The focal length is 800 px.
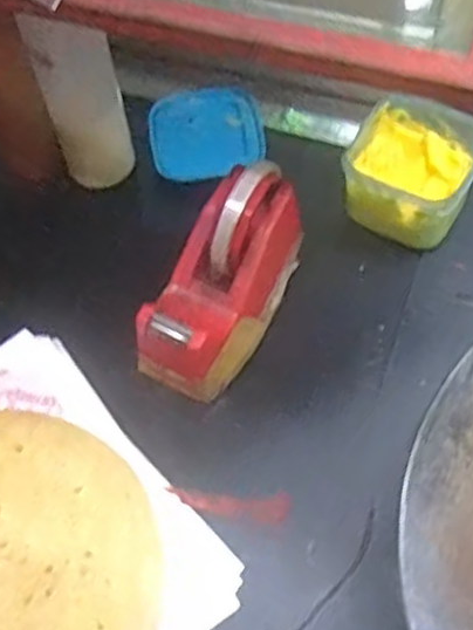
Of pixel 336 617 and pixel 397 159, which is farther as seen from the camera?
pixel 397 159

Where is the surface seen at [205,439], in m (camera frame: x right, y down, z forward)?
(-0.022, 0.090, 0.578)

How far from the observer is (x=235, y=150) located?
2.469 ft

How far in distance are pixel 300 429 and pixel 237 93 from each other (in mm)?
325

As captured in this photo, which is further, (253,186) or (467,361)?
(253,186)

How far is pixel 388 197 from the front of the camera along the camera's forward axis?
2.056 feet

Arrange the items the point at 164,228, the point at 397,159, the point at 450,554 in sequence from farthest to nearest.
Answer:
the point at 164,228 → the point at 397,159 → the point at 450,554

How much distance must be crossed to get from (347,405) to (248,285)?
0.117 meters

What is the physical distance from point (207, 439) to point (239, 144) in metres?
0.304

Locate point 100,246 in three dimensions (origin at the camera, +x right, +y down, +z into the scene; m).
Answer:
(-0.126, -0.063, 0.746)

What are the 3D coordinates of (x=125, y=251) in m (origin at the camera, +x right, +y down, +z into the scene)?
(-0.104, -0.060, 0.758)

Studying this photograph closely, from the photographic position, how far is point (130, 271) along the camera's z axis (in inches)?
30.21

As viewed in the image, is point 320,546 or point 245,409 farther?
point 245,409

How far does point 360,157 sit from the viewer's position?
0.673 metres

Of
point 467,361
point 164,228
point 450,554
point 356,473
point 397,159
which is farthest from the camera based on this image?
point 164,228

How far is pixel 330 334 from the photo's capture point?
631mm

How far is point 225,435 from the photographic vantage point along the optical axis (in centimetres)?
58.3

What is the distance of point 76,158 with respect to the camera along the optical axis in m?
0.695

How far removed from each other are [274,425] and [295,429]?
0.016 meters

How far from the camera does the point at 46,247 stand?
2.367 feet

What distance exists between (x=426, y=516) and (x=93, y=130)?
0.451 m

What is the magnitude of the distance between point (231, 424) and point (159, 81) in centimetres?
31.1

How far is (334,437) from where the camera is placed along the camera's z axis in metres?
0.584
